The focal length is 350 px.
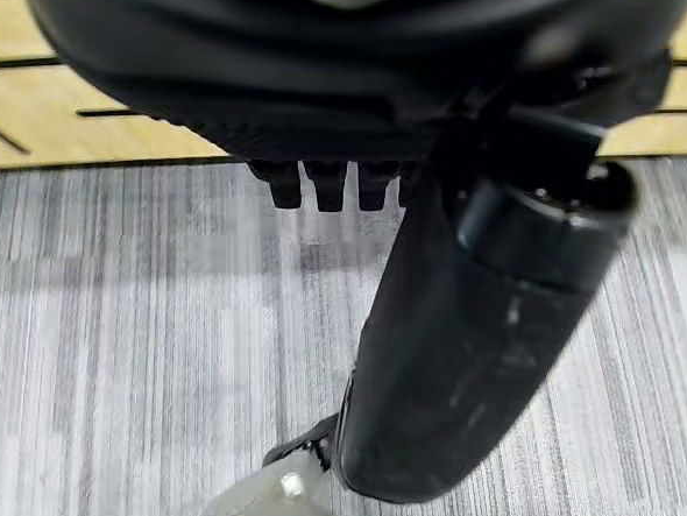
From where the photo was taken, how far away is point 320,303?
0.633m

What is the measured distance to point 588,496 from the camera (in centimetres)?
58.1

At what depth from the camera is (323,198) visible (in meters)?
0.135

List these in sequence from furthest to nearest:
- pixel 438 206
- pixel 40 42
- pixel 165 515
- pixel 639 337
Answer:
pixel 639 337, pixel 165 515, pixel 40 42, pixel 438 206

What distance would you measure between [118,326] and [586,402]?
837 millimetres

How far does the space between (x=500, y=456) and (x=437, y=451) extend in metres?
0.664

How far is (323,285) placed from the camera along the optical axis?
64.1 centimetres

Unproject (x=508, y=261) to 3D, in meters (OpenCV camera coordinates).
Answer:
(0.021, 0.000, 0.043)

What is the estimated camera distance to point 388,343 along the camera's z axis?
6.0 centimetres

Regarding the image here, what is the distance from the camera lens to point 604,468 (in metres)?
0.593

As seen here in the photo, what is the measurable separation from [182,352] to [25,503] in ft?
1.053

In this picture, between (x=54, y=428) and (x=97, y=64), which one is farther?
(x=54, y=428)

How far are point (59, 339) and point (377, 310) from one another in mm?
729

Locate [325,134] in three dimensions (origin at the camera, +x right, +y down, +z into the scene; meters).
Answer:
(-0.003, -0.022, 0.063)

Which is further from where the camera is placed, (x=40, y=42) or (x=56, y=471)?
(x=56, y=471)

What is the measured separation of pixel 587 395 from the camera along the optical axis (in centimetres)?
62.3

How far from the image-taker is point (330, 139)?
0.064 metres

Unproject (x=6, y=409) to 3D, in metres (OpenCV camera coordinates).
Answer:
(-0.544, 0.244, 0.571)

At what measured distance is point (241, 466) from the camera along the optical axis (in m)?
0.563

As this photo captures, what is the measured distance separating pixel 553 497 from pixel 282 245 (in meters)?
0.646

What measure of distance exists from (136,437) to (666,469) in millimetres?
920

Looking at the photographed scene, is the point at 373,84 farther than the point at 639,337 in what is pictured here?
No

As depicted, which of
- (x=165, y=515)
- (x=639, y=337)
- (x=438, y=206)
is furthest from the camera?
(x=639, y=337)
